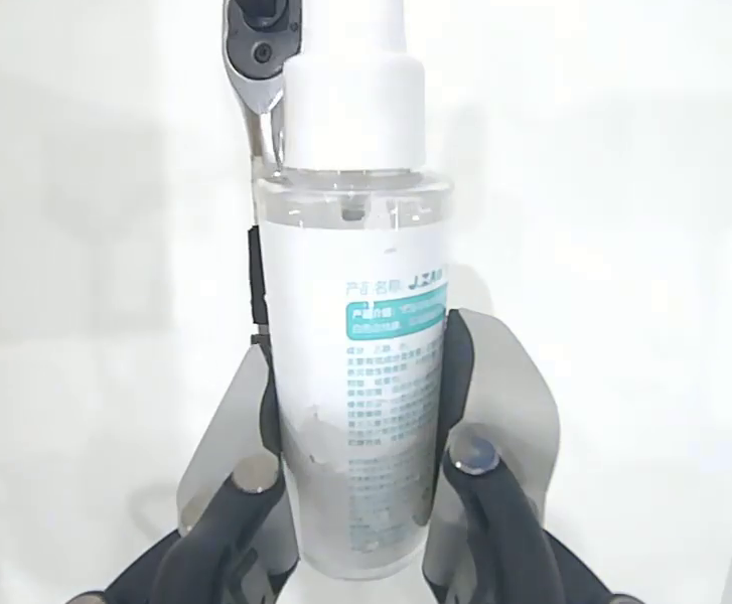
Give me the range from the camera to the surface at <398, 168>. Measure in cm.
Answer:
8.5 cm
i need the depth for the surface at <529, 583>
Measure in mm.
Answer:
65 mm
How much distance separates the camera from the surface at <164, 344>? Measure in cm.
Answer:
19.6 cm
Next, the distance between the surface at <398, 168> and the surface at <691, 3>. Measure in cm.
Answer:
13.3 cm
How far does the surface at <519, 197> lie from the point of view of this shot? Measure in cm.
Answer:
16.3 cm
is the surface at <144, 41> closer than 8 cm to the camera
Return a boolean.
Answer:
false
